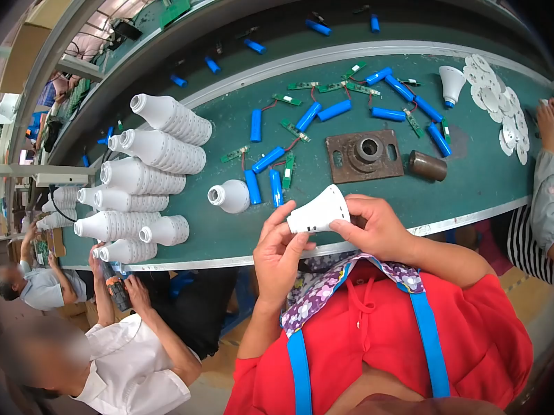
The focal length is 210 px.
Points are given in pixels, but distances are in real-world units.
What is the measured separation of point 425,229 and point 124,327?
3.083ft

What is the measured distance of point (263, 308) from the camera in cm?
27.4

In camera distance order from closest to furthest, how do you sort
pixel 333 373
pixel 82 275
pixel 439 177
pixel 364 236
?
pixel 333 373
pixel 364 236
pixel 439 177
pixel 82 275

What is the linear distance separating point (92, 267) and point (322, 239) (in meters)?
0.717

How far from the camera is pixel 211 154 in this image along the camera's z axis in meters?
0.435

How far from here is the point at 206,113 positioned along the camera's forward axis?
1.428 feet

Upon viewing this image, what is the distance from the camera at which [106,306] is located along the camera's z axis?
56.1cm

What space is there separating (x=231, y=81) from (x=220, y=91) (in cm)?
3.4

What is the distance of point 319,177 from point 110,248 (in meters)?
0.463

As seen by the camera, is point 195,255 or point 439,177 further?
point 195,255

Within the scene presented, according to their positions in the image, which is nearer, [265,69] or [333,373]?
[333,373]

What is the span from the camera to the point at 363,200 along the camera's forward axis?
237 mm

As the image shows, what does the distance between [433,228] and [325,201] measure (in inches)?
9.85

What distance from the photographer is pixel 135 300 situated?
510mm

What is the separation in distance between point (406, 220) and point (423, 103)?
23.8cm

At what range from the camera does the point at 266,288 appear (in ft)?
0.869

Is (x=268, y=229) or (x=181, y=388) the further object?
(x=181, y=388)

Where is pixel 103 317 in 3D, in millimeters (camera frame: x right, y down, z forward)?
(-684, 431, 543)

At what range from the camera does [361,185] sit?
1.182 feet

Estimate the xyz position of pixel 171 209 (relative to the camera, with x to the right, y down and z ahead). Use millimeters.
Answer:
(-254, 3, 468)

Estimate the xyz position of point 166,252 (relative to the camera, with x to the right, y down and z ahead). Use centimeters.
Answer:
(-27.8, 11.3, 47.9)

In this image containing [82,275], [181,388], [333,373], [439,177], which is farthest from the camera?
[82,275]

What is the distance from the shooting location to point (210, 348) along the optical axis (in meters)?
0.651
